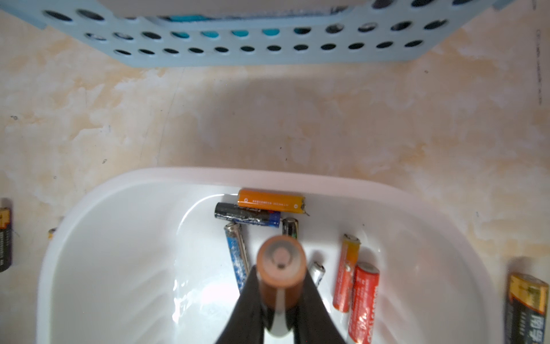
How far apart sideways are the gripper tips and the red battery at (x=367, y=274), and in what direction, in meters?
Lining my fingers up with the red battery at (x=367, y=274) takes a sideways move of 0.055m right.

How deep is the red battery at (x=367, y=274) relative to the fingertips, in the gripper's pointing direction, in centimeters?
The approach depth from the fingertips to the red battery at (x=367, y=274) is about 1.7cm.

